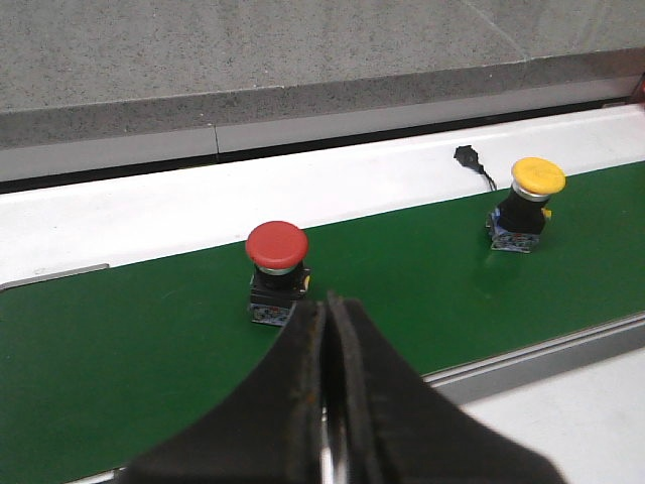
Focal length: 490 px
which farther the yellow button at pixel (528, 202) vs the red button at pixel (277, 270) = The yellow button.
the spot at (481, 180) z-depth = 571 mm.
viewer distance to the spot at (316, 442) = 72 mm.
more remote of the spot at (225, 280) and the spot at (86, 379) = The spot at (225, 280).
